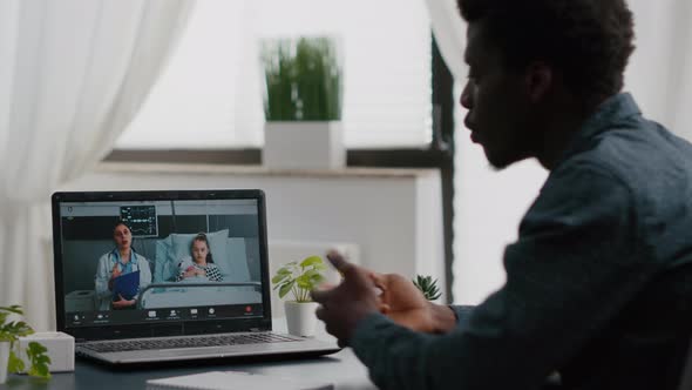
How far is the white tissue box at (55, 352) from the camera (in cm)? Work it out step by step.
Edge pixels: (20, 351), (75, 351)
Real size ~ 8.6 cm
Size in the image = 75 - 20 = 55 px
Focal length ~ 1540 px
Distance from the camera = focal length * real size / size in the image = 1540 * 8.6 / 55 = 240.8 cm
